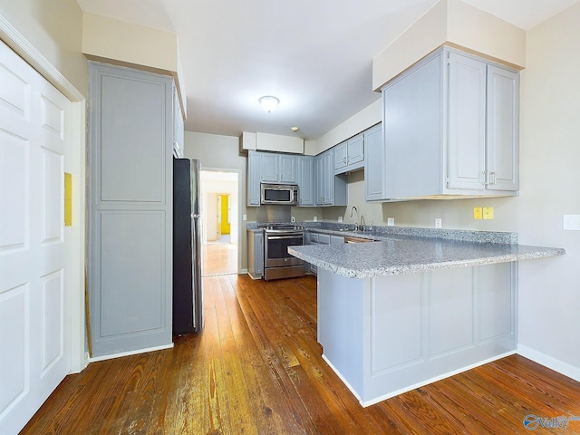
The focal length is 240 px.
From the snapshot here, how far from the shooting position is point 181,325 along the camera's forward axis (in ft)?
7.50

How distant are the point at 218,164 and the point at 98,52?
109 inches

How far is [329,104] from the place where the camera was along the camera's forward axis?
3402 millimetres

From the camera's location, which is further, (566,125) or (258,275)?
(258,275)

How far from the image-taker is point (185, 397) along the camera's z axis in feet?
5.00

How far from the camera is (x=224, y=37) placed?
210 centimetres

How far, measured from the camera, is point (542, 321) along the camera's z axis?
187 cm

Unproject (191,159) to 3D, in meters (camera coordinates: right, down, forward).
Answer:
(-0.96, -0.56, 2.38)

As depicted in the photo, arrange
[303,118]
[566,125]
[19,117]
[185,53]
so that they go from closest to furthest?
[19,117] → [566,125] → [185,53] → [303,118]

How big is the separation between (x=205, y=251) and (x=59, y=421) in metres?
6.14

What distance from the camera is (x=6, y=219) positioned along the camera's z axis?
1228mm

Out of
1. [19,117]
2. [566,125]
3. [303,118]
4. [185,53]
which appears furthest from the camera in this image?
[303,118]

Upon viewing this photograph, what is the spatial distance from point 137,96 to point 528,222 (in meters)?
3.36

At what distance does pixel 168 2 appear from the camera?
68.9 inches

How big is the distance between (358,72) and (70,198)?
2.87 meters

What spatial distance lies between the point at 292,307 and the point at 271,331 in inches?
25.9

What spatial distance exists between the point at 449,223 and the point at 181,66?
3.20 meters

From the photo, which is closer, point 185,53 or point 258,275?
point 185,53

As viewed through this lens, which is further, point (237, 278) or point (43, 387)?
point (237, 278)

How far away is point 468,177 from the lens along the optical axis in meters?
1.85

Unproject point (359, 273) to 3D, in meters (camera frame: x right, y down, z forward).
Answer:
(0.32, 0.26, 1.12)

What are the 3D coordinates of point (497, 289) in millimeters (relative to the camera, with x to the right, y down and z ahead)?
(1642, 571, 1923)

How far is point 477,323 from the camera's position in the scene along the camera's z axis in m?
1.82
